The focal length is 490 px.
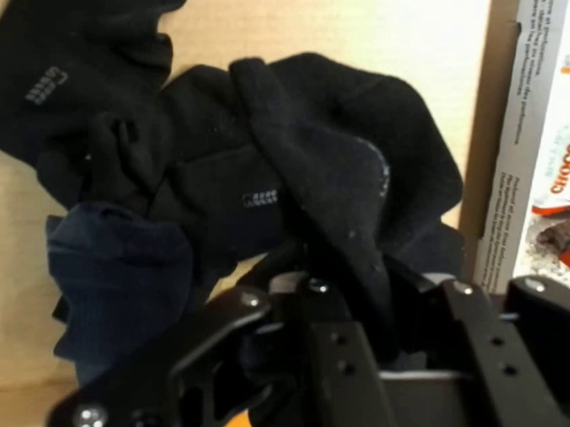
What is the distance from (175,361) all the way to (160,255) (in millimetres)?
162

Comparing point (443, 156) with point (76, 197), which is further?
point (76, 197)

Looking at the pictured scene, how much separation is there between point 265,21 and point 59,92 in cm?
12.3

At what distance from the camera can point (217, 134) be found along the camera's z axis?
283 mm

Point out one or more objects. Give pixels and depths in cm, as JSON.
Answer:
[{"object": "navy sock", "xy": [120, 273], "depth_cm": 24.9}]

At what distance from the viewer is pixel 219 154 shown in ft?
0.908

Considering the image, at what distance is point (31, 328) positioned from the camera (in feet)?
1.055

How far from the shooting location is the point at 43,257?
0.307 metres

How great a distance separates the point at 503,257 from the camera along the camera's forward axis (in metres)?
0.343

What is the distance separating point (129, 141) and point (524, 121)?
0.240 meters

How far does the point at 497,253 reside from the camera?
34.7cm

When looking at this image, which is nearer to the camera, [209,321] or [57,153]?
[209,321]

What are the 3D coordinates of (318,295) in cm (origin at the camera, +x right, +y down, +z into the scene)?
(0.8, 2.0, 12.2)

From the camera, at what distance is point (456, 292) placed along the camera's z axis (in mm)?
120

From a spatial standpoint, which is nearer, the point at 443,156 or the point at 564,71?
the point at 443,156

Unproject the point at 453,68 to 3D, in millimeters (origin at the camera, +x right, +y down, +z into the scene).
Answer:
(107, -93, 323)

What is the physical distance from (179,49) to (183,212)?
9.6 cm

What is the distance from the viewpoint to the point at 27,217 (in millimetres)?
296
